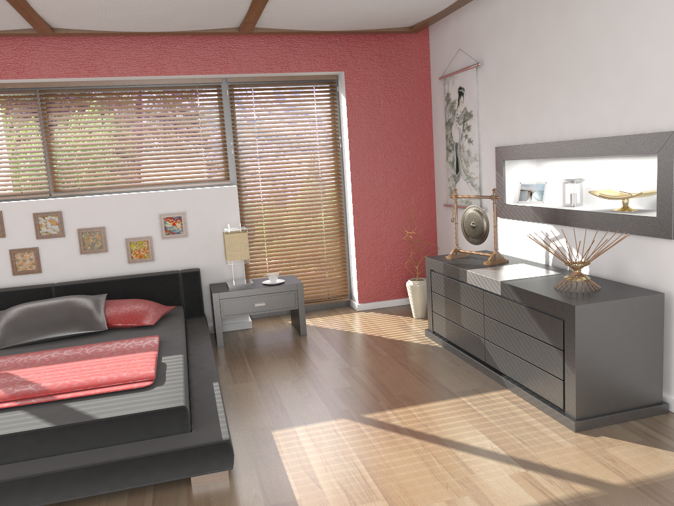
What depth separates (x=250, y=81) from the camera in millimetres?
4950

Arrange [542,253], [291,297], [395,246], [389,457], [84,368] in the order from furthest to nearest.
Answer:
[395,246] → [291,297] → [542,253] → [84,368] → [389,457]

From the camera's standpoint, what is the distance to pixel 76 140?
15.3ft

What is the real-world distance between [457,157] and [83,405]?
339cm

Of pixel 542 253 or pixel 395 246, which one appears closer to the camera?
pixel 542 253

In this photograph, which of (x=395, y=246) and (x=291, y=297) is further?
(x=395, y=246)

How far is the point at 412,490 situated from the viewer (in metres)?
2.36

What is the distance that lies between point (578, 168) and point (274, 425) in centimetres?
250

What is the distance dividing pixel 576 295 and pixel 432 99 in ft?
9.29

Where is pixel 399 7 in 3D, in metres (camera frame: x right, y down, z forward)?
(0.42, -1.64, 3.91)

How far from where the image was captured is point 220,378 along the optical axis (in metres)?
3.78

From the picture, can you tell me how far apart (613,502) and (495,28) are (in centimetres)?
317

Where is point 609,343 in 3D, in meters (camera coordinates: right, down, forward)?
(1.29, 0.43, 2.76)

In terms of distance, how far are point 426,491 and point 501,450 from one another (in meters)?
0.48

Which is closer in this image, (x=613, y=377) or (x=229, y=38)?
(x=613, y=377)

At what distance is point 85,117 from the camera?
467 cm

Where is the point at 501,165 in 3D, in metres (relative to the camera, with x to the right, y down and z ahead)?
(1.18, -0.63, 4.18)

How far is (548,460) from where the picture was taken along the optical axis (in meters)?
2.52

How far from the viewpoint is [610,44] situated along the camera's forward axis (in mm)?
3068

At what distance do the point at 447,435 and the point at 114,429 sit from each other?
4.99 feet

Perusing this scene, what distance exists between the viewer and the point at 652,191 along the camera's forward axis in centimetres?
308

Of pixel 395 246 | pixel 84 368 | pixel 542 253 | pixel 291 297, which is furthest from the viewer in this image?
pixel 395 246

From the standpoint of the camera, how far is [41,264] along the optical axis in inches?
176
